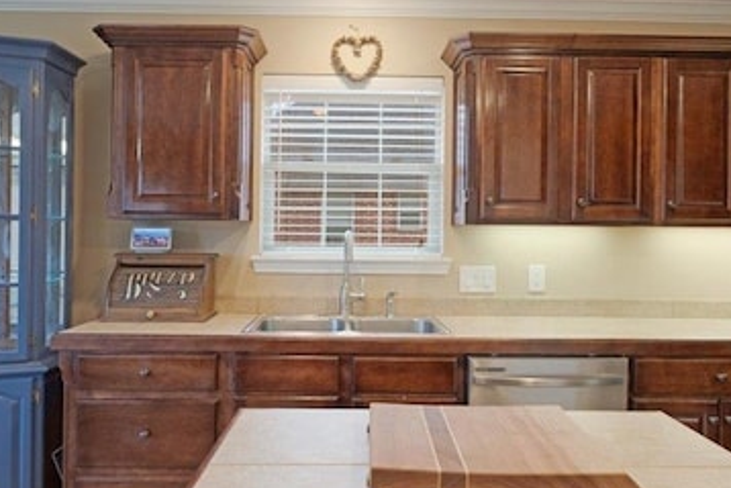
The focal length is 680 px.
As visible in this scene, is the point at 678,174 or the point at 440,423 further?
the point at 678,174

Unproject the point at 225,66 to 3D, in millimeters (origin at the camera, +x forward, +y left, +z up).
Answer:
(2988, 620, 785)

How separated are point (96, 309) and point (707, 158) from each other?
296cm

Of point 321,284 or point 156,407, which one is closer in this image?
point 156,407

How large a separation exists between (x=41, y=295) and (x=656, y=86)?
9.36 ft

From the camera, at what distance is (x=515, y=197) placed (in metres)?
3.08

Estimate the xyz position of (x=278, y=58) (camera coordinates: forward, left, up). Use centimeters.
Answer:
(336, 43, 92)

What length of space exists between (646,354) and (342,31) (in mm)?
2025

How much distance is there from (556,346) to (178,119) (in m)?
1.86

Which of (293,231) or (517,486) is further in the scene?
(293,231)

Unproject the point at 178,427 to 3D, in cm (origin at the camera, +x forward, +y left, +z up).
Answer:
(270, 74, -73)

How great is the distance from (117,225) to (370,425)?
239 centimetres

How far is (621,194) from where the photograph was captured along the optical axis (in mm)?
3088

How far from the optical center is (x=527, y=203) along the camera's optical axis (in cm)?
308

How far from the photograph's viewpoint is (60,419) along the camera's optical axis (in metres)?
3.06

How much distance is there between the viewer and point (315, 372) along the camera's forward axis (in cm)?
271

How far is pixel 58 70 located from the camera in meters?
3.01

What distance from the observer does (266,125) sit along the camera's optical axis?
339 cm

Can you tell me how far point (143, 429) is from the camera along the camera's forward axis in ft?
8.82

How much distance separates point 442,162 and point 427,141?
0.42 feet

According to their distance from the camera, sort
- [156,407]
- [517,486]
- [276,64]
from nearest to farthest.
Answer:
[517,486], [156,407], [276,64]

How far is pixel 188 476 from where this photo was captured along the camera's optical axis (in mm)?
2694

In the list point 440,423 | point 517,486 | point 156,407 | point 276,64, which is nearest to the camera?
point 517,486
